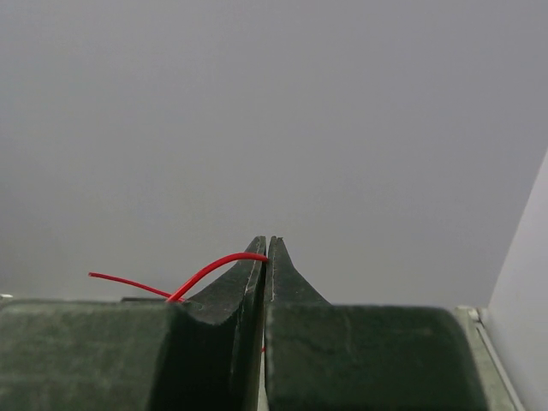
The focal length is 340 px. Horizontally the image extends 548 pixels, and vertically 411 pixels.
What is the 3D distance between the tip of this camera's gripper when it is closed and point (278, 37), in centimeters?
41.0

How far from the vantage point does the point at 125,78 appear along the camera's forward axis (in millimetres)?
531

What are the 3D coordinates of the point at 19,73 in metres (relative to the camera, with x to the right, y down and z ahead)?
(-0.428, -0.214, 0.546)

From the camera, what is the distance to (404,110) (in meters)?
0.514

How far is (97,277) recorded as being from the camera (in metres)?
0.779

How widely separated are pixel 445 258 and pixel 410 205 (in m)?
0.144

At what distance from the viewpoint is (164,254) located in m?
0.720

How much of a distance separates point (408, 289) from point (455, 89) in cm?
40.8

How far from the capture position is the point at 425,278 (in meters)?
0.682

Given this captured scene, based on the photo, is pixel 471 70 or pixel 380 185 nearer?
pixel 471 70

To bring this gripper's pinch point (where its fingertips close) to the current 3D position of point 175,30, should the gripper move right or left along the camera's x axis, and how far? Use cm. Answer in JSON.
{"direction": "left", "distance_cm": 14.5}

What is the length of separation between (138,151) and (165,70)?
15.8 cm

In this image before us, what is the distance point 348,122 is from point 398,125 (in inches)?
3.05

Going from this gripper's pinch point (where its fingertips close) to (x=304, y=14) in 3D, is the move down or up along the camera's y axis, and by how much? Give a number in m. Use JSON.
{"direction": "up", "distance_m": 0.275}

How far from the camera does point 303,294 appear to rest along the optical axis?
8.5 centimetres

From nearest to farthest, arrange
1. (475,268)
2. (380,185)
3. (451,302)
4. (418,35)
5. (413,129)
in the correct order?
(418,35), (413,129), (380,185), (475,268), (451,302)

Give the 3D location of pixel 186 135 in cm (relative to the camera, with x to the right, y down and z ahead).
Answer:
(-16.1, -11.6, 57.3)

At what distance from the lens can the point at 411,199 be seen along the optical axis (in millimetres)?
594

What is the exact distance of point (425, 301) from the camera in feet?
2.347

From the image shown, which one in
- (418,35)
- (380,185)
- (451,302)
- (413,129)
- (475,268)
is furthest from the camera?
(451,302)

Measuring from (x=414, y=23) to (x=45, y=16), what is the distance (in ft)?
1.736

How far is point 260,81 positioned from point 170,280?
48.5 centimetres

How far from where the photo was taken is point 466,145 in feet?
1.745

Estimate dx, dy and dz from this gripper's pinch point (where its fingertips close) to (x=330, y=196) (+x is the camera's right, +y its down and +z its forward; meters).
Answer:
(0.096, -0.032, 0.457)

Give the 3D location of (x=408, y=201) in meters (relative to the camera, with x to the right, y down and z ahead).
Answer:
(0.226, -0.004, 0.595)

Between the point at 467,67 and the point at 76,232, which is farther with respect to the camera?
the point at 76,232

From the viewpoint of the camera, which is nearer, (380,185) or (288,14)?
(288,14)
